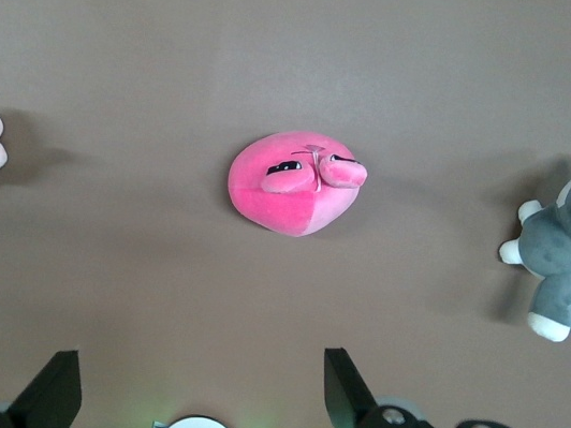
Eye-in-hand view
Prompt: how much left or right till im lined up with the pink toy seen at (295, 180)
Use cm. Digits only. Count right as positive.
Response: 9.4

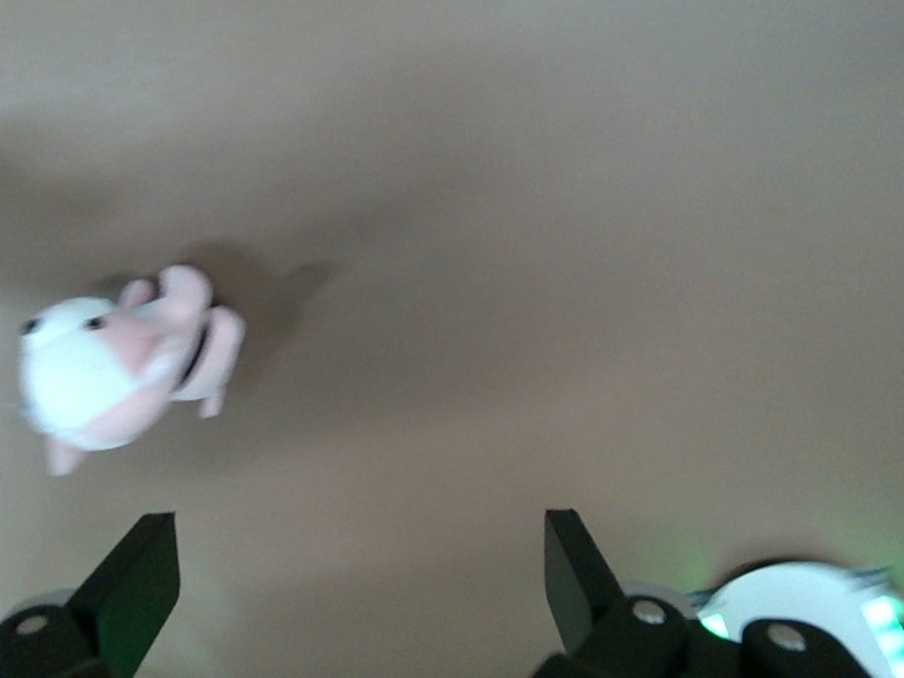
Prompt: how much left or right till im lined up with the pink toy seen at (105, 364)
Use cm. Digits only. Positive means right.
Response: -19.6

